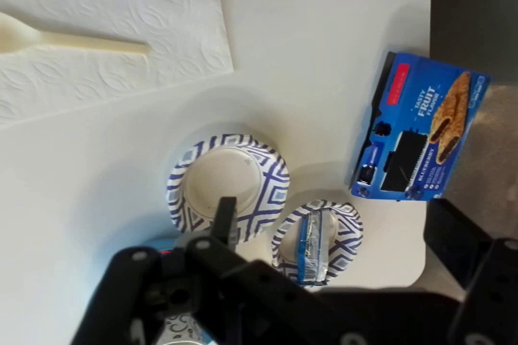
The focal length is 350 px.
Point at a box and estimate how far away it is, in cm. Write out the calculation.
Pixel: (428, 95)
Endpoints: (400, 199), (439, 62)
Size in pixels = sqrt((439 - 400)**2 + (199 - 62)**2) = 142 px
Actual size ~ 19.1 cm
Depth = focal length * actual size / size in pixels = 350 * 19.1 / 142 = 47.1 cm
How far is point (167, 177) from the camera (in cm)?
42.3
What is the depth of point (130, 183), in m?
0.411
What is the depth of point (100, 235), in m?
0.424
